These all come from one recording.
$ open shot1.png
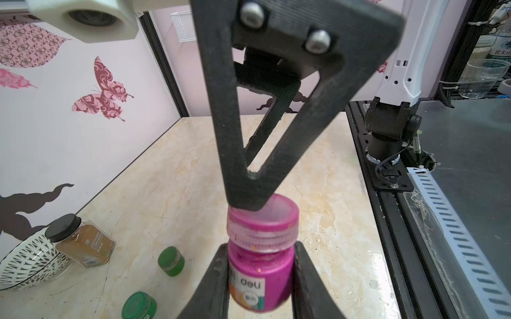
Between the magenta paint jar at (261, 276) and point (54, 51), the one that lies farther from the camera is point (54, 51).
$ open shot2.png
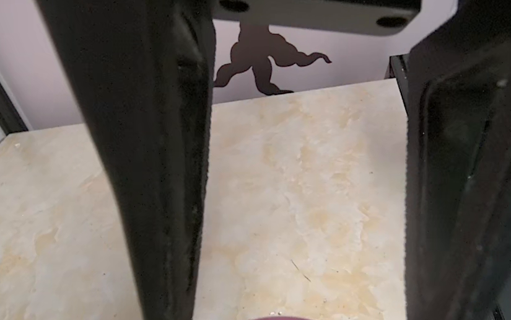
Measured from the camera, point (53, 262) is 487 mm away.
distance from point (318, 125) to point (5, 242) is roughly 441 mm
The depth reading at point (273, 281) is 393 mm.
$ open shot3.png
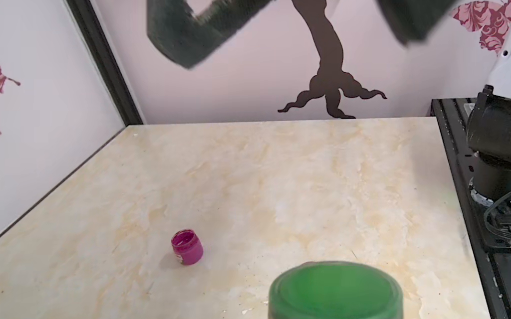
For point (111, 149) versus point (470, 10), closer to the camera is point (470, 10).
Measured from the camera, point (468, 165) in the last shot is 488 mm away.
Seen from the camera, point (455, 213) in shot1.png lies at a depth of 317 mm.
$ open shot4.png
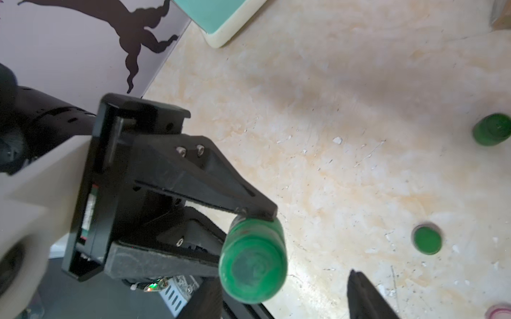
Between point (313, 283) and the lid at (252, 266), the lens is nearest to the lid at (252, 266).
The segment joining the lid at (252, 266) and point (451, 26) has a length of 420 mm.
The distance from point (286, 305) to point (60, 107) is 351 mm.
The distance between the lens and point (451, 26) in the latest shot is 318 mm.
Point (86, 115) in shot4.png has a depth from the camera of 185 mm.
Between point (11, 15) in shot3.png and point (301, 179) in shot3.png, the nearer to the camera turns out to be point (301, 179) in shot3.png.
